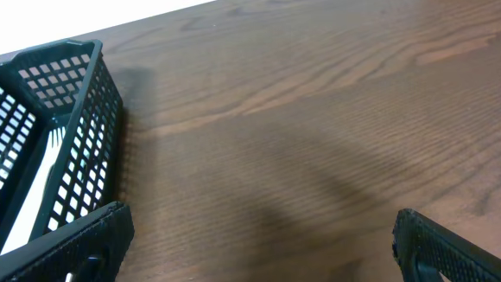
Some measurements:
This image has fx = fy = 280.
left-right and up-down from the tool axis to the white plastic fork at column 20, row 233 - 0.23 m left, then 0.13 m down
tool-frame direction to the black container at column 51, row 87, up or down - down
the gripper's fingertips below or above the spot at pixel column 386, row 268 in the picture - above
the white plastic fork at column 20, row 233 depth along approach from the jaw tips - 0.12 m
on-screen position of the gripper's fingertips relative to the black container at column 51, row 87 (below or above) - below
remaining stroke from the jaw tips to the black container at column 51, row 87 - 0.25 m
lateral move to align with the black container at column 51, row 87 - 0.26 m left
